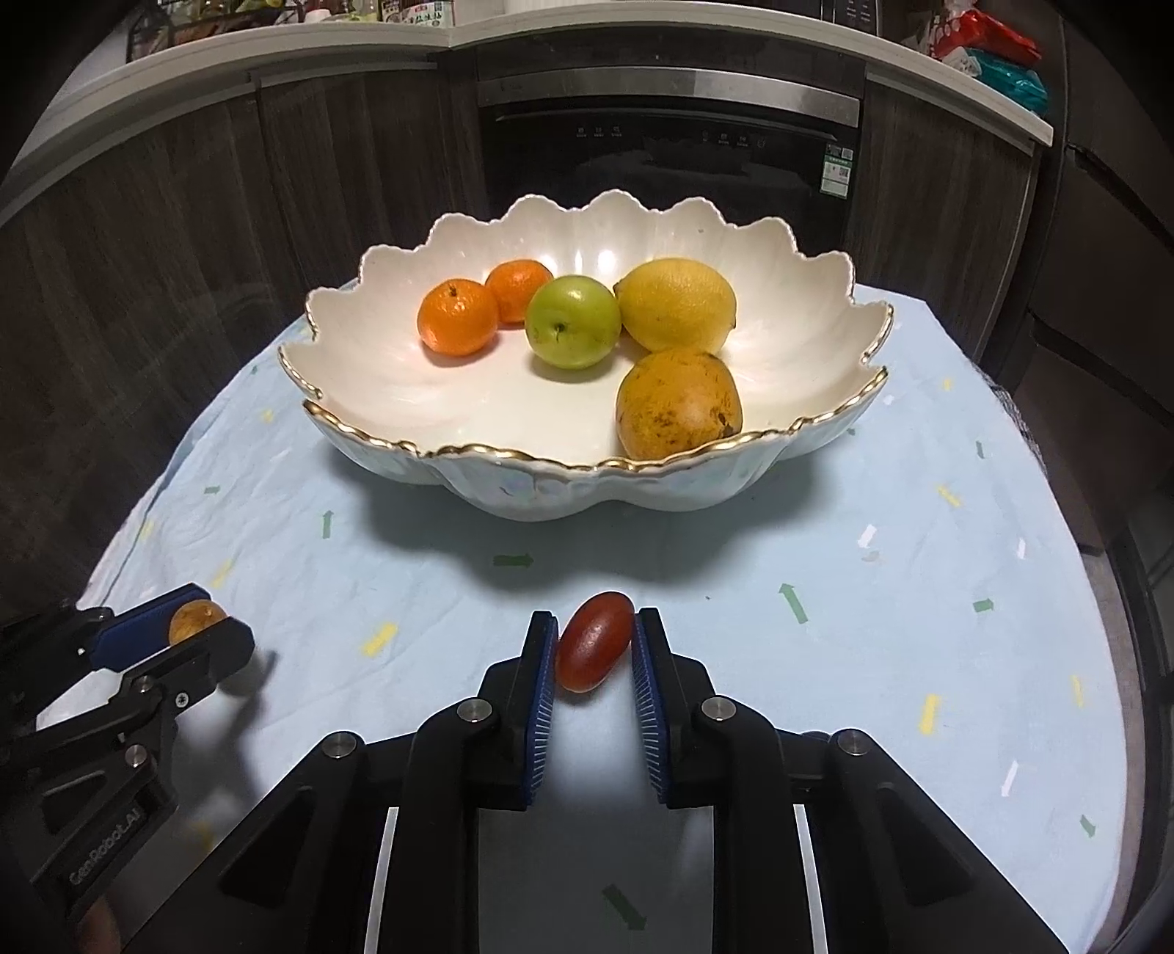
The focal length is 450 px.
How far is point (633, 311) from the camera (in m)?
0.206
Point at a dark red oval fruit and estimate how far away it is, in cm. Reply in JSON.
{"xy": [594, 641], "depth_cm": 11.5}
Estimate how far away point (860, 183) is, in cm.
46.0
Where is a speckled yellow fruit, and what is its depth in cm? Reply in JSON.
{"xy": [678, 402], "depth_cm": 14.6}
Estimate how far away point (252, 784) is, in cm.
9.8
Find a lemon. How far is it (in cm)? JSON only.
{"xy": [676, 304], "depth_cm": 19.5}
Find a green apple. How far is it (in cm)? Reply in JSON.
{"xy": [573, 321], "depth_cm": 19.8}
